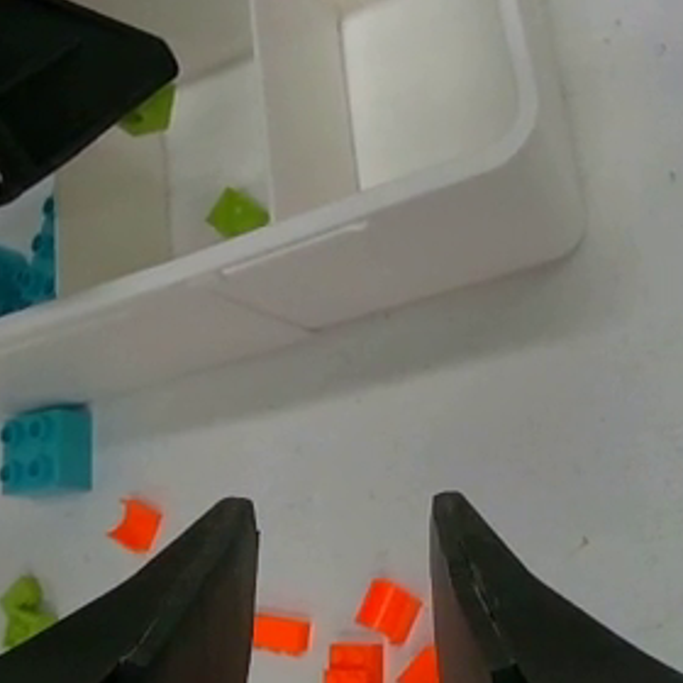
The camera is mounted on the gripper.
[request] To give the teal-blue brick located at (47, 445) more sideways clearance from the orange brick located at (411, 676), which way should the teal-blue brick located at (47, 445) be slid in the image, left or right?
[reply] Left
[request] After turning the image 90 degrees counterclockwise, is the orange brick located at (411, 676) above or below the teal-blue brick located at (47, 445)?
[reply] Above
